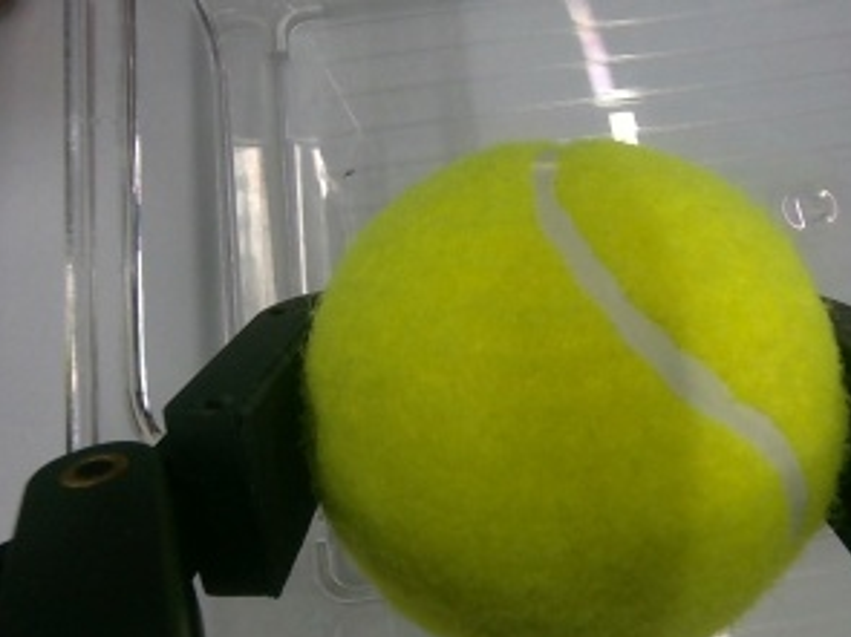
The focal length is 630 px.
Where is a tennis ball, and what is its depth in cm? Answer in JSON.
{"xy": [578, 396], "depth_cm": 6.3}
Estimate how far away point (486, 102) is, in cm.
16.5
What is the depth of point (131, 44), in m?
0.171
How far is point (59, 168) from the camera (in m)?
0.164
